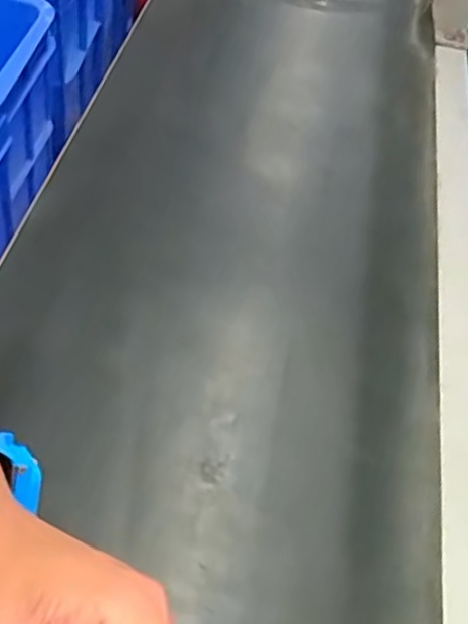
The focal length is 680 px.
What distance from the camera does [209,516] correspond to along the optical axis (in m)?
0.386

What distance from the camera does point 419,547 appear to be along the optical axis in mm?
380

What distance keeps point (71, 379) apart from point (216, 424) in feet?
0.300

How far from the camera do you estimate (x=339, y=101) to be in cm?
62.0

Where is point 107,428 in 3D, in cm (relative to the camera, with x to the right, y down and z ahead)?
(-7.4, 6.7, 40.5)

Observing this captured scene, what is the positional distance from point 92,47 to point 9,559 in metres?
0.959

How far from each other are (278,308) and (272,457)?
0.116m

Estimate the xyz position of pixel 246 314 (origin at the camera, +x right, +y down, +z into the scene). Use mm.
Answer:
(8, 1, 477)

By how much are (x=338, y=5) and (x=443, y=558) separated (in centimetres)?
58.3

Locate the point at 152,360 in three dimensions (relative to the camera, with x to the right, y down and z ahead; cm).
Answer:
(-5.2, 3.1, 43.7)

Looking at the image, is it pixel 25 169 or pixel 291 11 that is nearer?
pixel 291 11

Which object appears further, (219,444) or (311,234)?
(311,234)

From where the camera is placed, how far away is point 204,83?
0.618 meters

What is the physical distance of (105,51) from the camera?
1.092 meters

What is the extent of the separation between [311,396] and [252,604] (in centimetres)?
12.4

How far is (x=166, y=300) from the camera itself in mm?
480

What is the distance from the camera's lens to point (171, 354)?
1.455 feet

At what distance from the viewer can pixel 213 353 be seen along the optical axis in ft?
1.474

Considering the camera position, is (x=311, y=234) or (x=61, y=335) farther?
(x=311, y=234)

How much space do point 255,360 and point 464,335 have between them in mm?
142

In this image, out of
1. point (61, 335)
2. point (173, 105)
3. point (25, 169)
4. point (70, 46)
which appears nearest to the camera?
point (61, 335)

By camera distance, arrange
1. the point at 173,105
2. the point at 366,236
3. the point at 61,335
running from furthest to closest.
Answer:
1. the point at 173,105
2. the point at 366,236
3. the point at 61,335

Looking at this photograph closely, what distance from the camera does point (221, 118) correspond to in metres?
0.597
